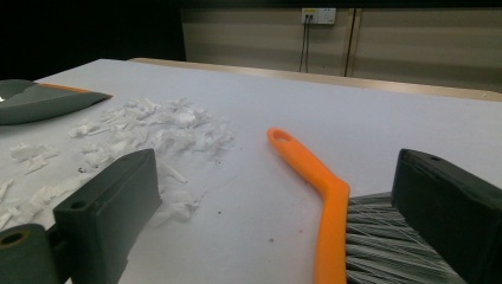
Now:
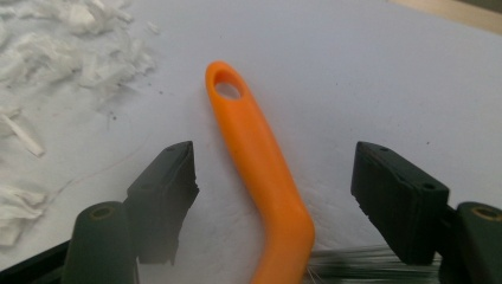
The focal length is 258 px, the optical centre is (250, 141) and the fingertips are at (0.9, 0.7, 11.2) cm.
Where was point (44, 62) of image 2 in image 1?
[170, 142]
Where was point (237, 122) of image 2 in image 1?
[292, 152]
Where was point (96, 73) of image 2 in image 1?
[205, 142]
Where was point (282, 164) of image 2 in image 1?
[323, 166]
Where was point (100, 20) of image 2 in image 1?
[196, 119]
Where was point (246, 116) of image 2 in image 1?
[296, 149]
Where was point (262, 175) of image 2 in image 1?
[314, 172]
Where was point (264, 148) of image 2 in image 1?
[311, 160]
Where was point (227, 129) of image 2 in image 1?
[287, 156]
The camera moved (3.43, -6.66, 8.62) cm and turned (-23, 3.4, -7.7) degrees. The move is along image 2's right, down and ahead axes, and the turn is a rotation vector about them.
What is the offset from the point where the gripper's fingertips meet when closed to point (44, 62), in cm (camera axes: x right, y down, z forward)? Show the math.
Match in image 1: (170, 142)
Lens distortion: small
With the camera's turn undone = (170, 142) rotated by (23, -3.4, 7.7) degrees = (152, 18)
Shift in x = 152 − 44 = 108 px
Pixels from centre = 152 − 250 = -98 px
Depth = (focal length × move right − pixels from centre × move ahead) / shift = (258 × 3.43 − (-98) × 8.62) / 108 = (884.94 − (-844.76)) / 108 = 1729.7 / 108 = 16.0 cm
Right of the camera ≈ -12.9 cm
Down from the camera ≈ -5.0 cm
Offset = (right, down, depth) − fingertips = (-12.9, -5.0, 16.0) − (0.9, 0.7, 11.2) = (-13.8, -5.7, 4.8) cm
Would closing now pinch that exact spot? no
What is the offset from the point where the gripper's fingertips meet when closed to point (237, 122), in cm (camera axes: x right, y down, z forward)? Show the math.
Match in image 1: (292, 152)
Lens distortion: small
With the camera's turn undone = (292, 152) rotated by (23, -3.4, 7.7) degrees = (284, 50)
Shift in y = 50 − 122 = -72 px
Pixels from centre = 50 − 141 = -91 px
Depth = (focal length × move down − pixels from centre × move ahead) / shift = (258 × (-6.66) − (-91) × 8.62) / (-72) = (-1718.28 − (-784.42)) / (-72) = -933.86 / (-72) = 13.0 cm
Right of the camera = (x − centre x) × depth / focal length = (237 − 250) × 13.0 / 258 = -0.7 cm
Down from the camera = (y − centre y) × depth / focal length = (122 − 141) × 13.0 / 258 = -1.0 cm
Offset = (right, down, depth) − fingertips = (-0.7, -1.0, 13.0) − (0.9, 0.7, 11.2) = (-1.6, -1.7, 1.8) cm
Would closing now pinch that exact spot? no
